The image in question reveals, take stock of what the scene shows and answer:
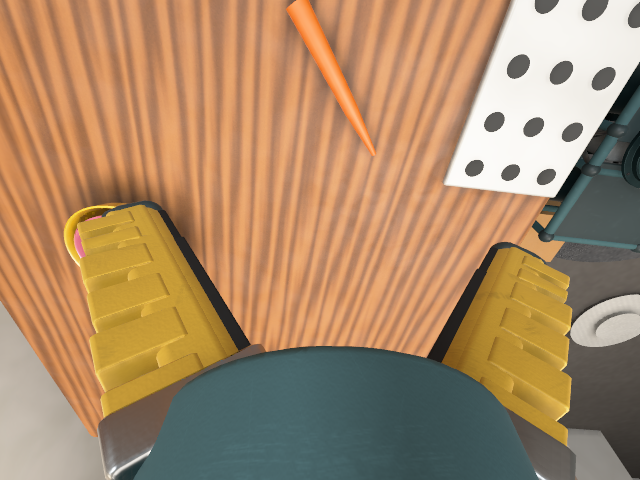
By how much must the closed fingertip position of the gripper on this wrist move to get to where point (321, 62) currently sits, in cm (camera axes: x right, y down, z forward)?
(-0.2, -18.2, 19.1)

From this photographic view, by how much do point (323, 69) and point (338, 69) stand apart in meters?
0.015

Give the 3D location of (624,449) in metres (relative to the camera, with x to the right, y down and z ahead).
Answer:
(2.655, 1.827, 2.727)

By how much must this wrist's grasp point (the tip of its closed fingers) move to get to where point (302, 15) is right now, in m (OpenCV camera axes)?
(-0.019, -0.211, 0.168)

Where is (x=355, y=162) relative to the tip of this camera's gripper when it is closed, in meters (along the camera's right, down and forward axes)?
(0.041, -0.102, 0.270)

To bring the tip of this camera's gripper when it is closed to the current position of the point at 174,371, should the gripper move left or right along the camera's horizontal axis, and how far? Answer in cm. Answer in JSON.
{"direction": "left", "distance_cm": 2.9}

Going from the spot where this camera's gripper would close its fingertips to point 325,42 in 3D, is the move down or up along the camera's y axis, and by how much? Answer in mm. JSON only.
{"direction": "up", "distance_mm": 196}

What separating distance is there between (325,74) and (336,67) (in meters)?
0.013

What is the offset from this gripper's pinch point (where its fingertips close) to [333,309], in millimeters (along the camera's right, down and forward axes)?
(20, 115, 426)

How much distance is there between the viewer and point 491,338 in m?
0.073

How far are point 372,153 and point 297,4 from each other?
0.164m

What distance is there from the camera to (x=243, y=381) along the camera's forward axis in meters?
0.043

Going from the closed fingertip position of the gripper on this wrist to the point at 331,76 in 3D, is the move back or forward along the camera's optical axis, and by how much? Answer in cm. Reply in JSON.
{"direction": "forward", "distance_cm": 19.8}

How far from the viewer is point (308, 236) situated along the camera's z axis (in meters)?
0.454

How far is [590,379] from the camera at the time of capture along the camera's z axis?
2095 mm

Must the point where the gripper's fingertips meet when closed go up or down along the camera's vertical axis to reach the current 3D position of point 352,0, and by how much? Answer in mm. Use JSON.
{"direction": "up", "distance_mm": 232}

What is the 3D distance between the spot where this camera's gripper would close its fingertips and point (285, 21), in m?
0.290

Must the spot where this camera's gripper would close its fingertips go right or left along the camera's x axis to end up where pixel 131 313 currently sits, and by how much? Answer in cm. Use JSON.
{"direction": "left", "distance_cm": 4.4}

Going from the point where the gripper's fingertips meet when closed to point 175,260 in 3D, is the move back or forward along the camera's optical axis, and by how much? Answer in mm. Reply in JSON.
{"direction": "back", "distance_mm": 37}

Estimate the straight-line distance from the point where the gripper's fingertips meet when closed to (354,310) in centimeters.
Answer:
44.6
